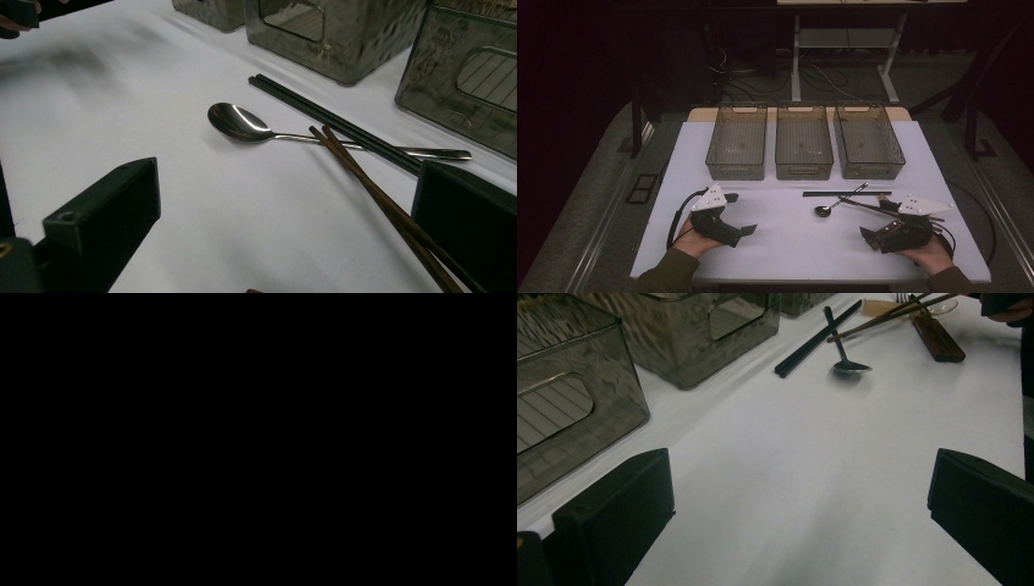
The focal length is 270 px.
Going straight from the brown chopsticks at x=366, y=177 to the spoon at x=239, y=123 covers 98mm.
Point x=237, y=57 lies at roughly 299mm from the camera.
Depth comparison of the spoon at x=239, y=123 and the brown chopsticks at x=366, y=177: the farther is the spoon.
In the comparison between point x=78, y=78 and point x=355, y=135, the closer to the camera is point x=355, y=135.
Of point x=47, y=60 and point x=30, y=164, the one sitting further away is point x=47, y=60.
Between point x=372, y=172 and point x=205, y=83, the one lying at greater depth is point x=205, y=83.
